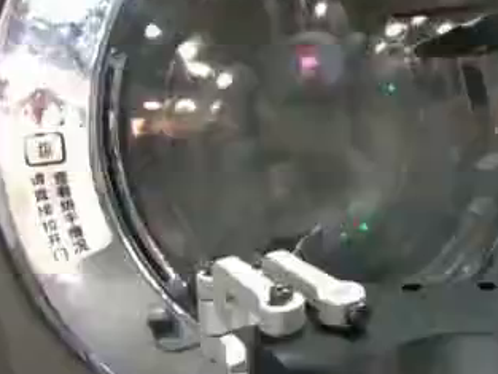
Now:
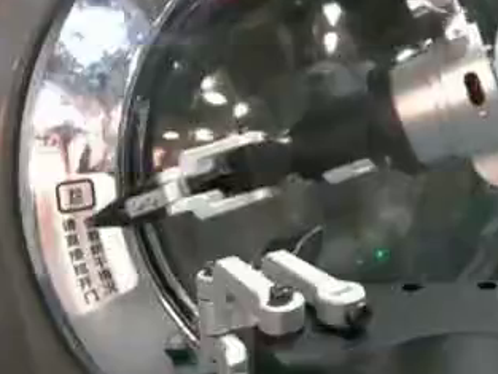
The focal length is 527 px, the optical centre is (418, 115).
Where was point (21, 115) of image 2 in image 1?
out of view
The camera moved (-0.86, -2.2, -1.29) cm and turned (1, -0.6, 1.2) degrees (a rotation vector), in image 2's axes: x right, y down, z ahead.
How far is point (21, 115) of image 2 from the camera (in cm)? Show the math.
In image 1: out of view, so can't triangulate
Depth by eye ≈ 37.8 cm
